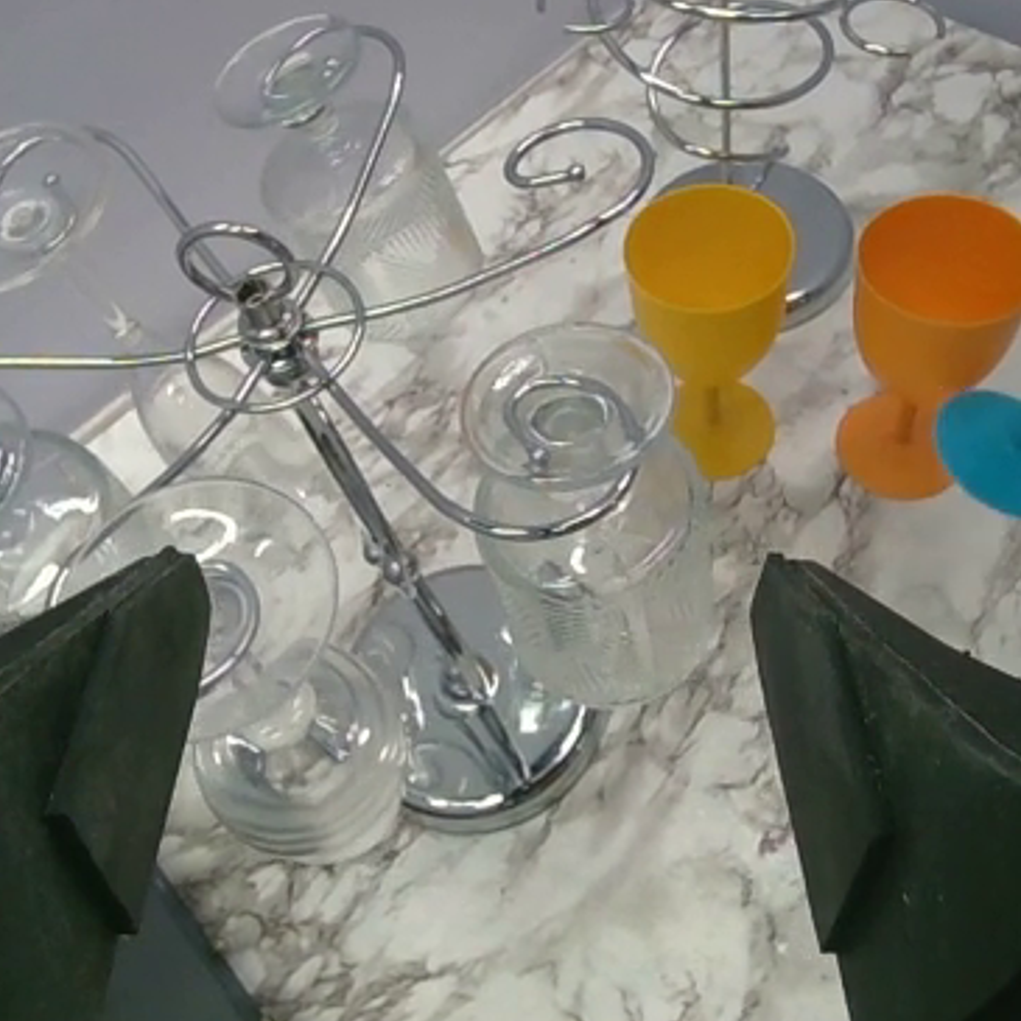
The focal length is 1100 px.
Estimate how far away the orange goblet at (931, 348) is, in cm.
52.8
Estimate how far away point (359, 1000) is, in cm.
52.7
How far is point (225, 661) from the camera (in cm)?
26.2
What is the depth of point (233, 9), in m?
0.67
